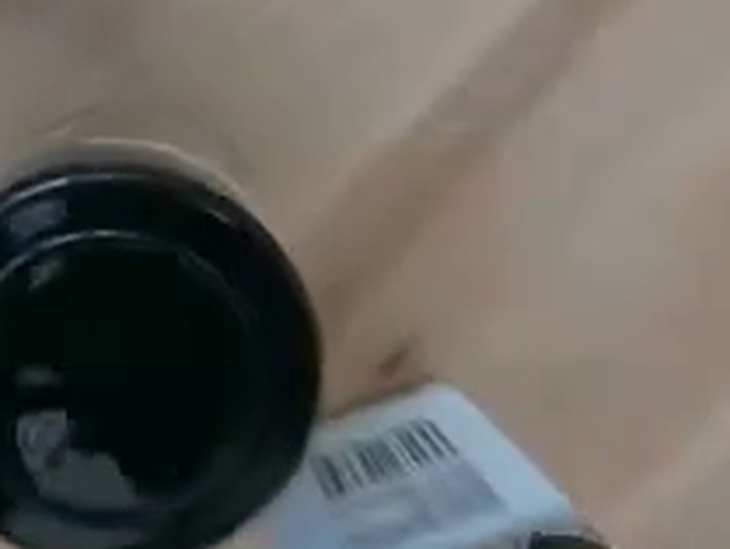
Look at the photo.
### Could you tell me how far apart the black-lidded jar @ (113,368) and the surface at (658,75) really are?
14.6 cm

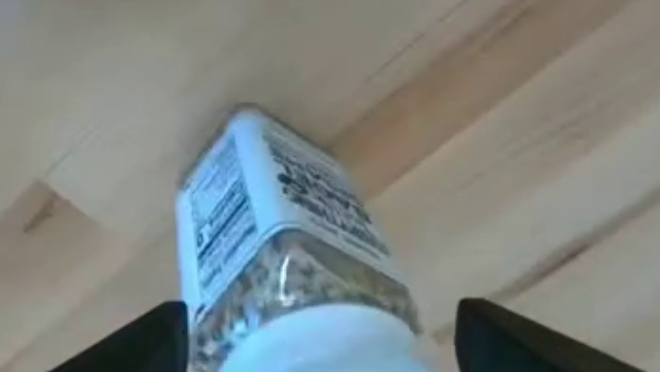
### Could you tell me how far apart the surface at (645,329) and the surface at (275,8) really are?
23.4 cm

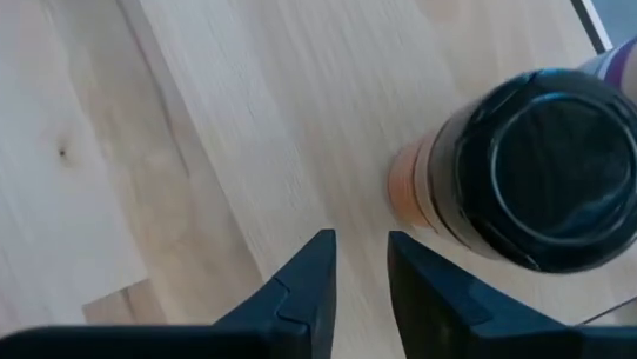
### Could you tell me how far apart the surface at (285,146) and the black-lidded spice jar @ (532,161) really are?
12.4 cm

